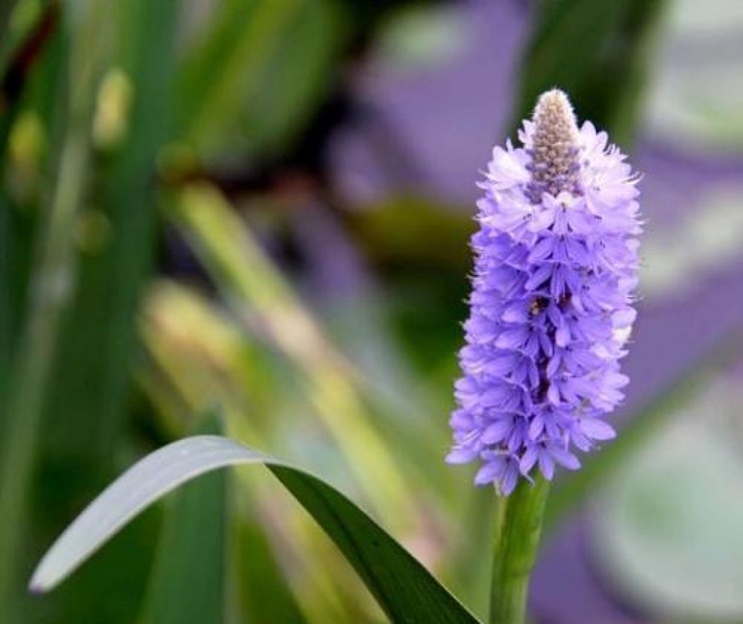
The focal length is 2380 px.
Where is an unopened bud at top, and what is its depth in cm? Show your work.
Location: (553, 147)
Endpoints: (553, 195), (556, 89)
Apparent size = √((556 - 553)² + (195 - 89)²) = 106 px
Physical size ≈ 2.6 cm
Distance from the camera = focal length · physical size / apparent size = 2380 · 2.6 / 106 = 58.4 cm
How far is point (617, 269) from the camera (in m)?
0.587
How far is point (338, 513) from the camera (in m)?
0.619
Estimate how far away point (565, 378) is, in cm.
59.3
